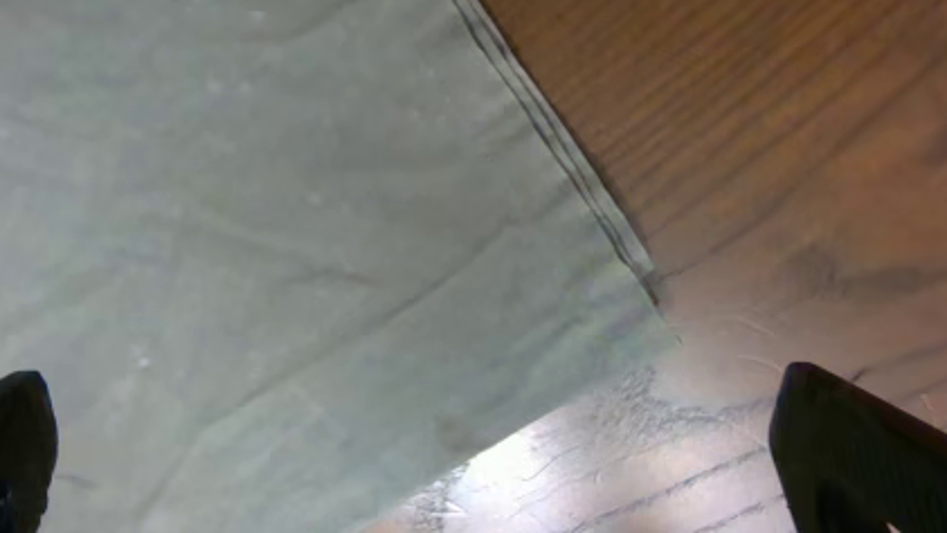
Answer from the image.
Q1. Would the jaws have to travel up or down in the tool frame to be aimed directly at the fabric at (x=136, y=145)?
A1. Down.

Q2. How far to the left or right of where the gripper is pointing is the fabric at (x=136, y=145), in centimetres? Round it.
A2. Left 9 centimetres.

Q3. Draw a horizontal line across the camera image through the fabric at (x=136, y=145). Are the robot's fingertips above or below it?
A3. Below.

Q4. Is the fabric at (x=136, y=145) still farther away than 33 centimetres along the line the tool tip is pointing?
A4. No.

